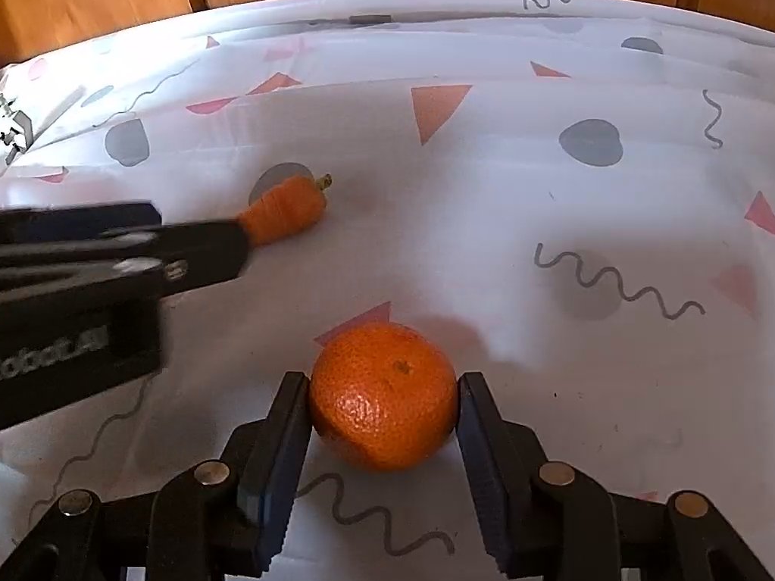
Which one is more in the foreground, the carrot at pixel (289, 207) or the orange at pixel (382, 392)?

orange

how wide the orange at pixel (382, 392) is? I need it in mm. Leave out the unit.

36

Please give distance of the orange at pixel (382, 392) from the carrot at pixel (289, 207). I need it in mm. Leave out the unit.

92

